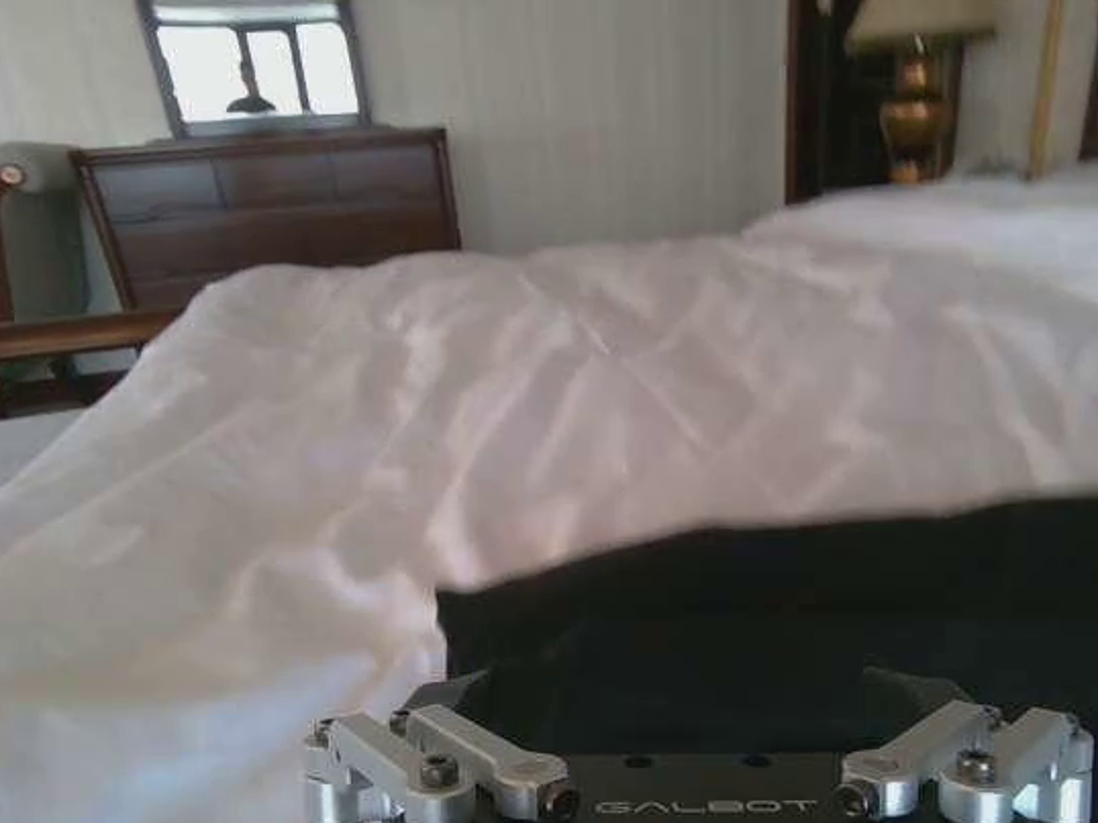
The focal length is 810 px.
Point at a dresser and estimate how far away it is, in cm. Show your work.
Position in the image: (188, 213)
Endpoints: (98, 232), (451, 195)
Apparent span = √((451 - 98)² + (232 - 195)²) = 355 px
Real span ≈ 114.6 cm
Depth = focal length · real span / apparent span = 810 · 114.6 / 355 = 261.5 cm
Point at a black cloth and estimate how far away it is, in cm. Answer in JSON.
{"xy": [1013, 613], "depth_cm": 31.4}
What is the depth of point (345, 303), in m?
1.16
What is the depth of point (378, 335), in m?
0.95
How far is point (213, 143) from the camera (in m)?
2.61
